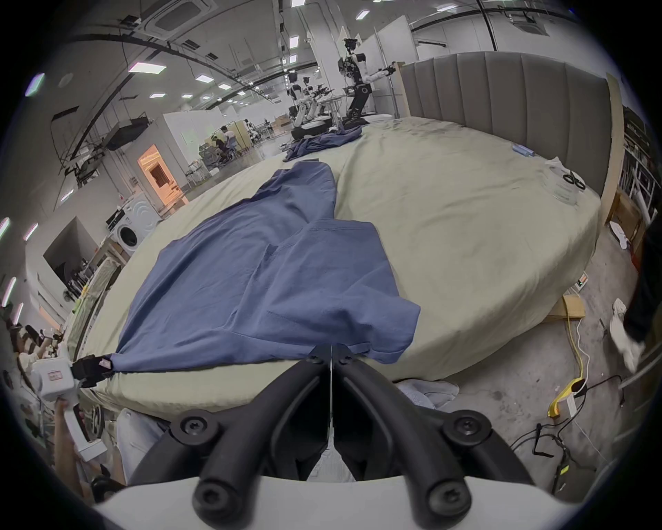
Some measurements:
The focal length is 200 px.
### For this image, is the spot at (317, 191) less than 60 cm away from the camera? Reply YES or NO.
YES

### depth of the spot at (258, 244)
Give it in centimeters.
approx. 31.2 cm

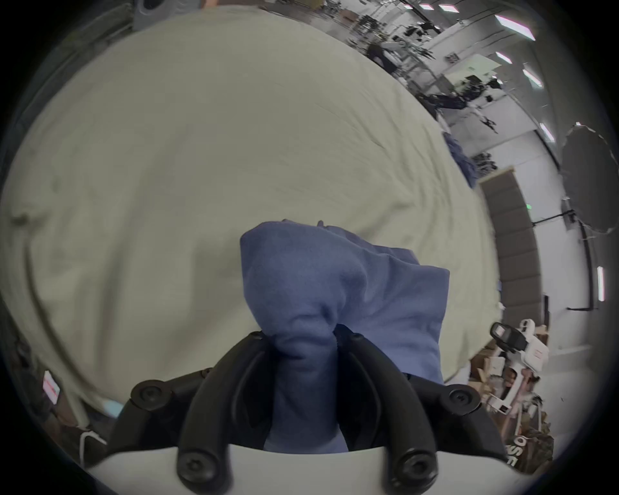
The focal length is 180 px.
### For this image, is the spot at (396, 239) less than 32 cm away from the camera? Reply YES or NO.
YES

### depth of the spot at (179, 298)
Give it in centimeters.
approx. 9.7 cm

